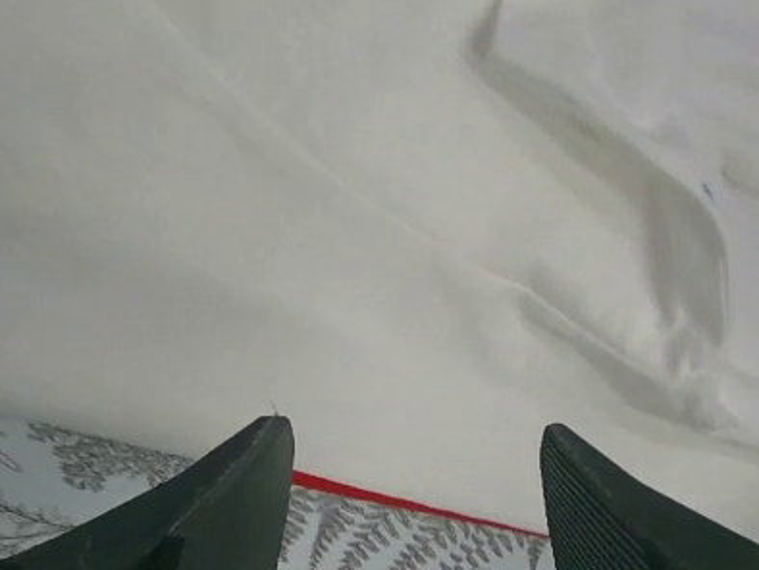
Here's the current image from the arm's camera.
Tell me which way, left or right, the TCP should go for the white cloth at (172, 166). Left.
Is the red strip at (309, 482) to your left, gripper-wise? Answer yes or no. Yes.
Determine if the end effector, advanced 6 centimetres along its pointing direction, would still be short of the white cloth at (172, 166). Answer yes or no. Yes.
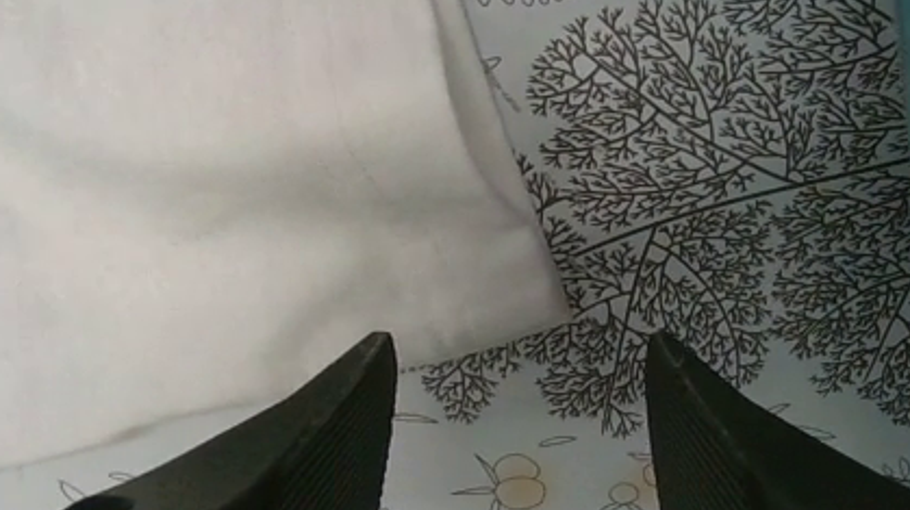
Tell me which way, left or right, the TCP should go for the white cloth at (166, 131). Left.
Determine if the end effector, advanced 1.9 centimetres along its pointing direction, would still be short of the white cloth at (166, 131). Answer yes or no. Yes.
